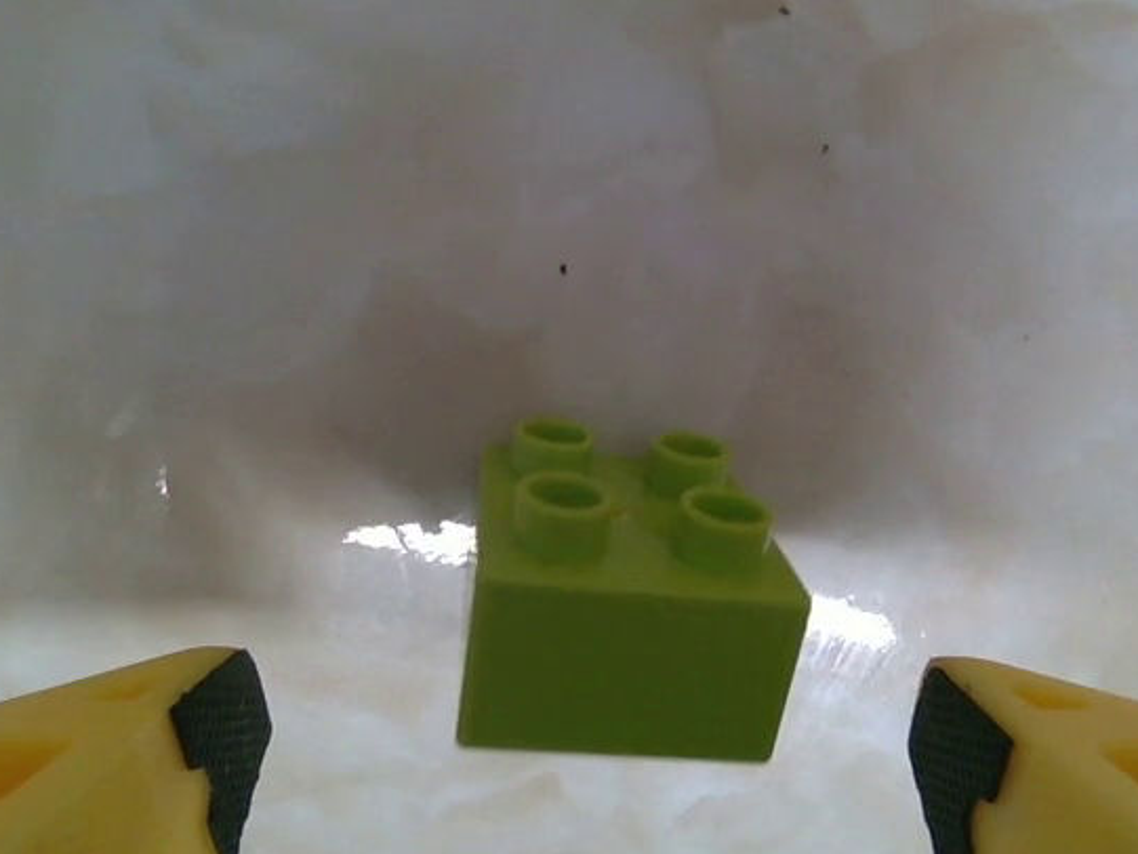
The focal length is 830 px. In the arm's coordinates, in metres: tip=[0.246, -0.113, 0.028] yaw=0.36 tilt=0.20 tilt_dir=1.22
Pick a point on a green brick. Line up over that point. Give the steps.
Green brick: pixel (638, 625)
Spot straight below the gripper: (586, 693)
Gap right in the image: about 0.003 m
Gap up in the image: about 0.018 m
Image right, in the arm's axes = (cos(yaw), sin(yaw)) = (cos(0.36), sin(0.36)) = (0.936, 0.352)
Image up, in the arm's axes = (-sin(yaw), cos(yaw)) = (-0.352, 0.936)
Move = gap right * image right + gap up * image up = 0.003 * (0.936, 0.352) + 0.018 * (-0.352, 0.936) = (-0.004, 0.018) m
New position = tip + move = (0.246, -0.113) + (-0.004, 0.018) = (0.242, -0.095) m
Distance to move = sqrt((-0.004)^2 + 0.018^2) = 0.018 m
Lined up already (within 0.02 m)? 0.018 < 0.02, so yes
